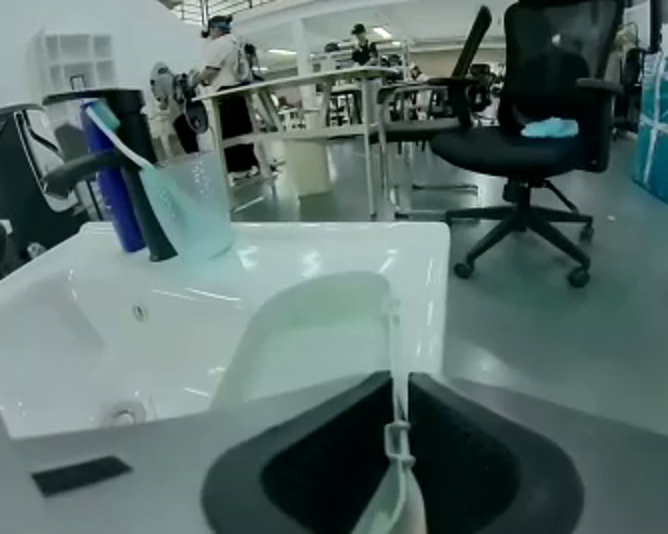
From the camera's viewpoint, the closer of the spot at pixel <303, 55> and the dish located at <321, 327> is the dish located at <321, 327>.
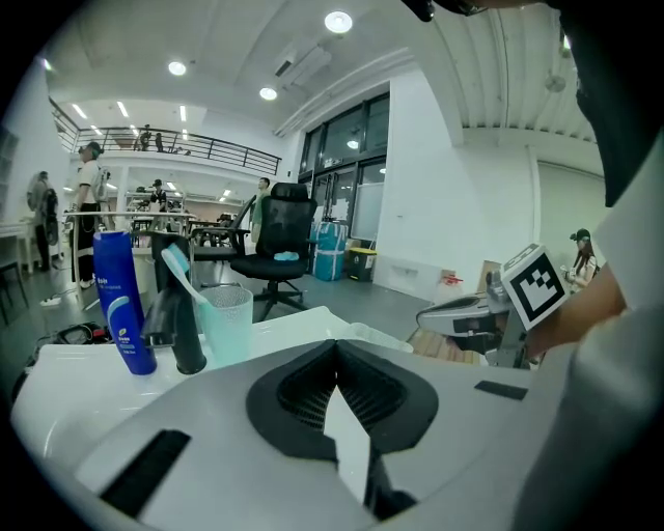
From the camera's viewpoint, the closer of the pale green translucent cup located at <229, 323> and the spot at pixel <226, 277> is the pale green translucent cup located at <229, 323>.
